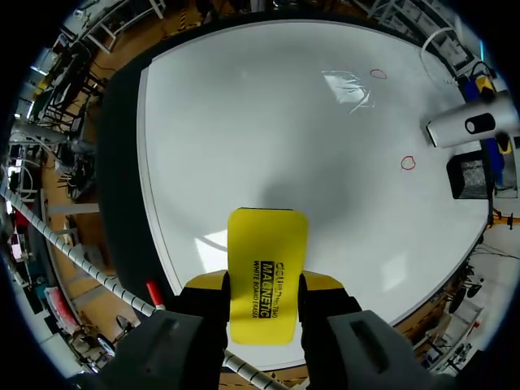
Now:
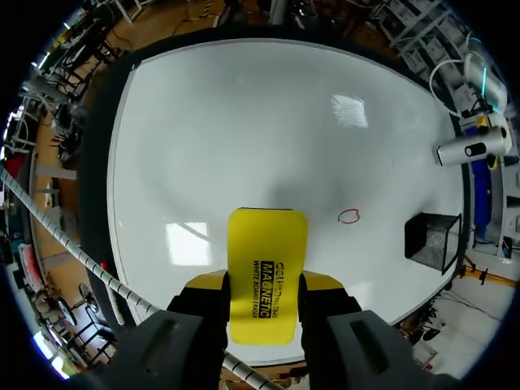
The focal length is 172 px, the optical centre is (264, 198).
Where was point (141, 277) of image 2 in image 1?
hidden
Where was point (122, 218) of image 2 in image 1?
[169, 219]
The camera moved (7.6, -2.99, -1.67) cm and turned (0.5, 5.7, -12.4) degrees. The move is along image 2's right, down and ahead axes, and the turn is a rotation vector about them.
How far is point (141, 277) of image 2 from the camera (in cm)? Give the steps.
Match in image 1: hidden, so can't triangulate
Depth by eye ≈ 19.0 cm
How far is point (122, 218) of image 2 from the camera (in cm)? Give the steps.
Match in image 1: (169, 219)
Lens distortion: too large to triangulate
Depth by eye ≈ 18.8 cm
